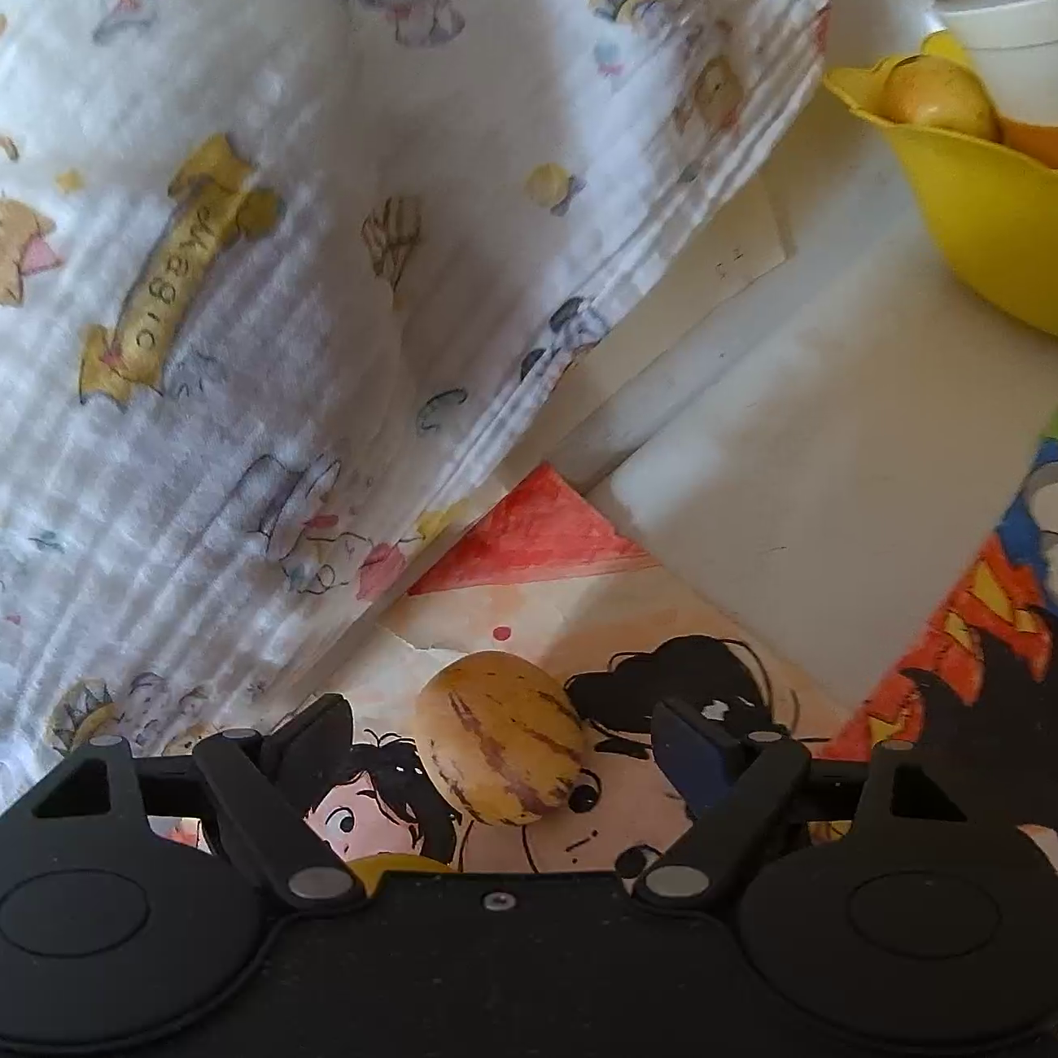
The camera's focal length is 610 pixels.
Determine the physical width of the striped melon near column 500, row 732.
Just about 45 mm.
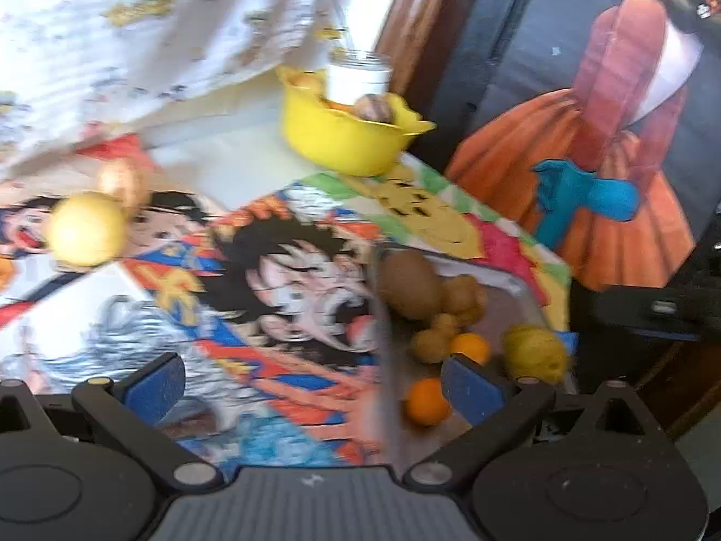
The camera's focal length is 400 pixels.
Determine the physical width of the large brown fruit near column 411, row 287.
Just about 65 mm.
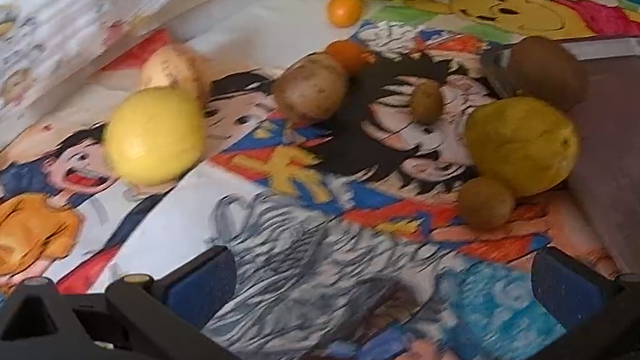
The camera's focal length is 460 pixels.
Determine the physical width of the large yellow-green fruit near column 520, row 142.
Just about 58 mm.
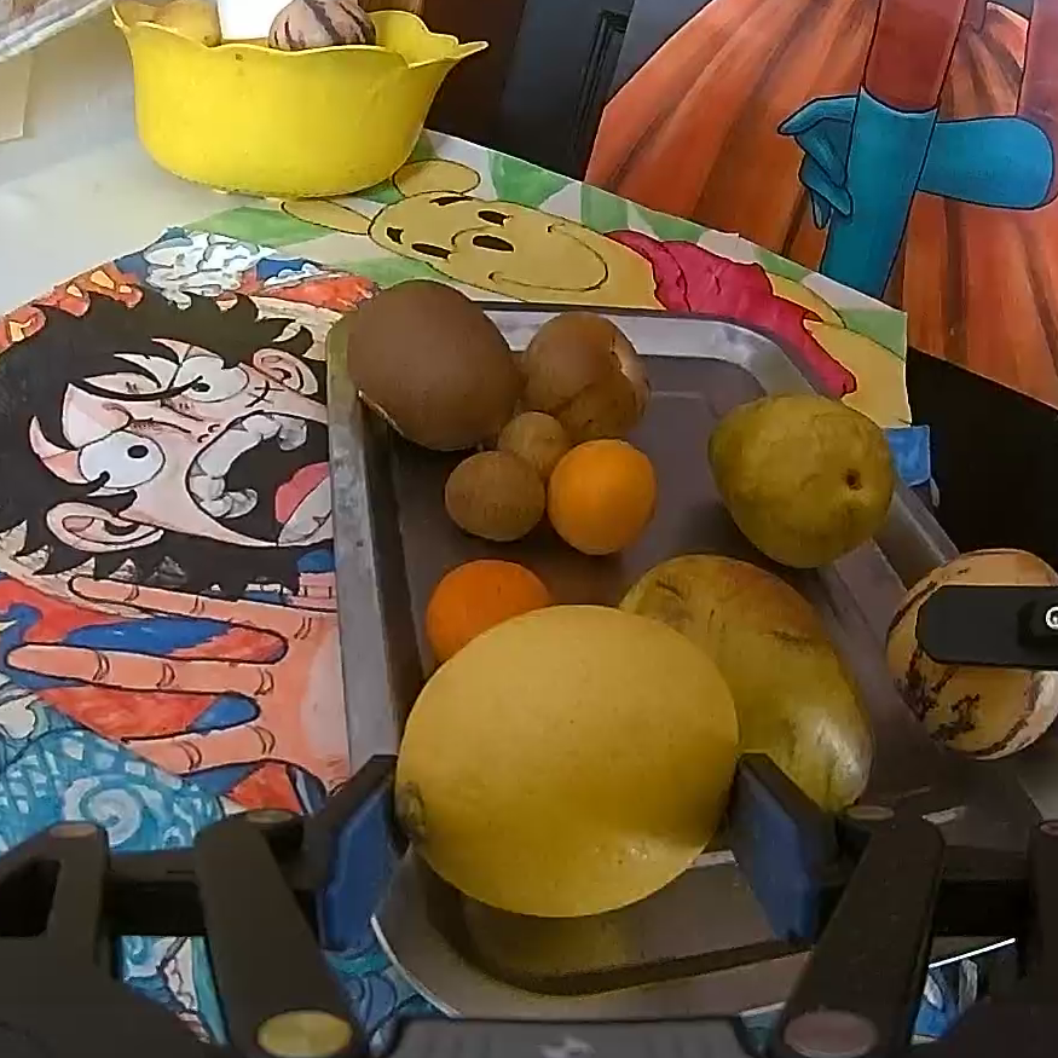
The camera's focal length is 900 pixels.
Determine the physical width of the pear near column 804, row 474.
Just about 54 mm.
